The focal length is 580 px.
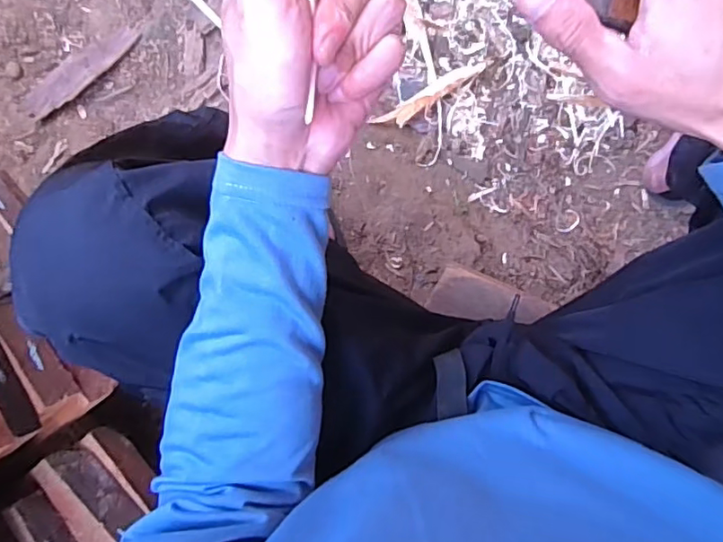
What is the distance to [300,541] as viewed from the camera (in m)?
0.295

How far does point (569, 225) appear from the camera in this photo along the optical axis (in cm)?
81.7

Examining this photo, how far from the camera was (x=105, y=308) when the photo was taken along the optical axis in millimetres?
328

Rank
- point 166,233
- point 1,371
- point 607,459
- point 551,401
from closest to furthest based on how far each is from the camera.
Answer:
1. point 166,233
2. point 607,459
3. point 551,401
4. point 1,371

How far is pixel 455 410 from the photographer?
0.454 meters

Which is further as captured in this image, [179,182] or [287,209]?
[179,182]

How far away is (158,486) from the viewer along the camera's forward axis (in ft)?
1.125

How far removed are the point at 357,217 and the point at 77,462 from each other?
1.410ft

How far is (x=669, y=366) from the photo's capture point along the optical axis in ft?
1.452

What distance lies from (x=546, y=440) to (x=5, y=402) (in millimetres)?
434

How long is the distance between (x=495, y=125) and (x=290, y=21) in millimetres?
619

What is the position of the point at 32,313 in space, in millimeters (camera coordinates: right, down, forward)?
(-184, 24, 330)

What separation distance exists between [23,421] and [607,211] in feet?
2.428

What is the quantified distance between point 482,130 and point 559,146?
110mm

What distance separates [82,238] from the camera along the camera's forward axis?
316mm

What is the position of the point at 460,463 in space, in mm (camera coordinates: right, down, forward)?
(63, 123, 368)

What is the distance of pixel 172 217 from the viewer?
1.072 ft

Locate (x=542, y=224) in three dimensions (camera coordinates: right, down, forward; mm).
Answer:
(258, -66, 820)

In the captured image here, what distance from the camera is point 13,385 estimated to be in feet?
1.682

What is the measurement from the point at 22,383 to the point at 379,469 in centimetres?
35.2

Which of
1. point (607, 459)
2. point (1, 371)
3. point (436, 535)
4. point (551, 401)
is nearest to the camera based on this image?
point (436, 535)

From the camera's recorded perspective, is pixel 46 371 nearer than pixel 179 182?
No

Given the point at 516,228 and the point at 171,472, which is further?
the point at 516,228
